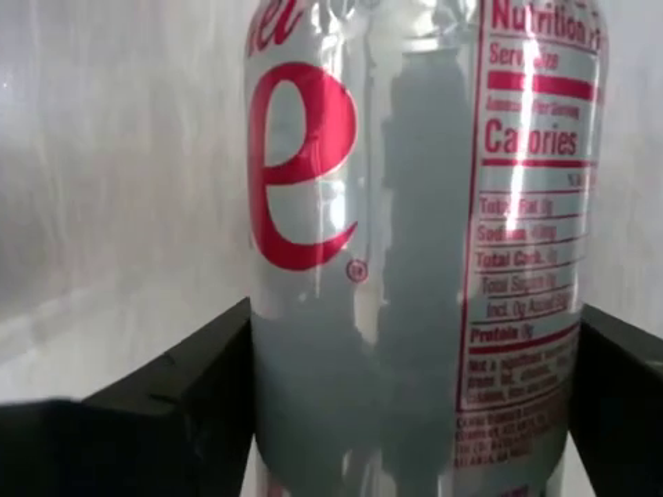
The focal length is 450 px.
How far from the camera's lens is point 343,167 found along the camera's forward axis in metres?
0.063

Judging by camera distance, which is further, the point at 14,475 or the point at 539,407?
the point at 539,407

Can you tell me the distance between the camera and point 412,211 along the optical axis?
0.061m

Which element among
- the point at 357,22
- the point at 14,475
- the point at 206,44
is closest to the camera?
the point at 14,475

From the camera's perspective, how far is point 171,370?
0.231 ft

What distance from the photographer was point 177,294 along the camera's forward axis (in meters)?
0.137

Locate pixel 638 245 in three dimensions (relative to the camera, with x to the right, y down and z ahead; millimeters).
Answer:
(84, -1, 118)

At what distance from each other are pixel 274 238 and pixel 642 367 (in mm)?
61

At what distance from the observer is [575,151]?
0.212 feet

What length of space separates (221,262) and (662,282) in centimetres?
12.4

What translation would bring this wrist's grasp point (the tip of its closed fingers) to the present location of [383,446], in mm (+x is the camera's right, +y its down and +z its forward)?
(-9, 11, -43)

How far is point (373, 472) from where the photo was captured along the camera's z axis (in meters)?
0.067

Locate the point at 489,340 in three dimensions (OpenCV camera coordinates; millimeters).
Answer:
(23, 13, 64)

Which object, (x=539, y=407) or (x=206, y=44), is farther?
(x=206, y=44)

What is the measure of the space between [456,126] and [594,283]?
88 millimetres

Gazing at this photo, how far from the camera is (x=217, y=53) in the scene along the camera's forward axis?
0.404ft

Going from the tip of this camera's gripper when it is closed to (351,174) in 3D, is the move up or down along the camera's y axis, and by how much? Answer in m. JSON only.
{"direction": "up", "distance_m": 0.029}

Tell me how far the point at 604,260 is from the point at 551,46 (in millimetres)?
81

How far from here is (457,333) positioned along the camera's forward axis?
63 mm

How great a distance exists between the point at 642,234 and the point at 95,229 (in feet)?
0.510

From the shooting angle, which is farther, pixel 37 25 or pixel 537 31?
pixel 37 25

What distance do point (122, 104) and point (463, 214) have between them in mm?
109

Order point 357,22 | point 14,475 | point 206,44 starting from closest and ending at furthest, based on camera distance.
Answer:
1. point 14,475
2. point 357,22
3. point 206,44

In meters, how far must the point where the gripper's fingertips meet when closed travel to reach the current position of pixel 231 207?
0.058

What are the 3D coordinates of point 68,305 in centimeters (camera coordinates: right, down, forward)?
(-8.1, 1.8, 14.3)

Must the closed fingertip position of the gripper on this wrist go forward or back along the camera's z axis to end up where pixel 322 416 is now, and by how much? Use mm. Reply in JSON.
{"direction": "back", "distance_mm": 40}

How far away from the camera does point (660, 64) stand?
109mm
